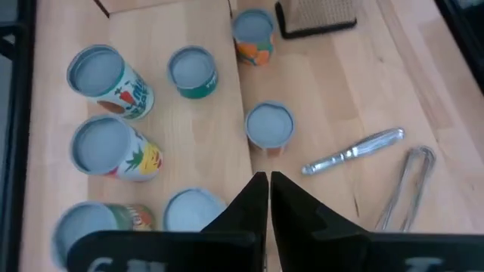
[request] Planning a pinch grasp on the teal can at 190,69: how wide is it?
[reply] Something like 61 millimetres.
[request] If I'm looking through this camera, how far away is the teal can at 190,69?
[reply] The camera is 328 millimetres from the teal can at 190,69.
